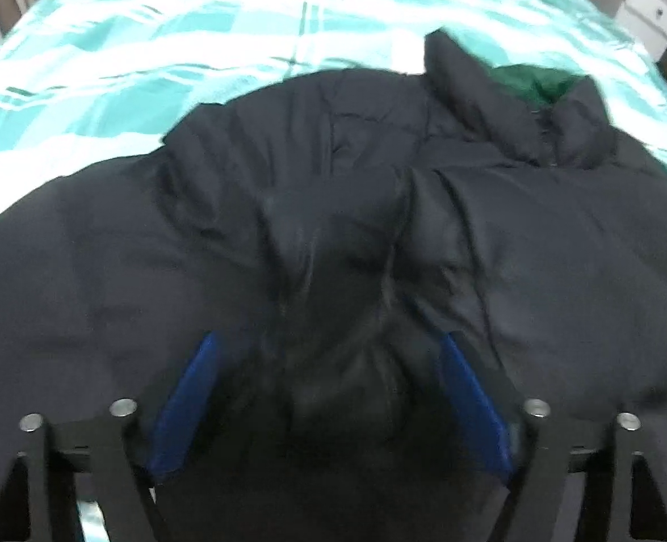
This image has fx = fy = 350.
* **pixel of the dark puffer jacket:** (x=500, y=238)
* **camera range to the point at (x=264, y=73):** 264 mm.
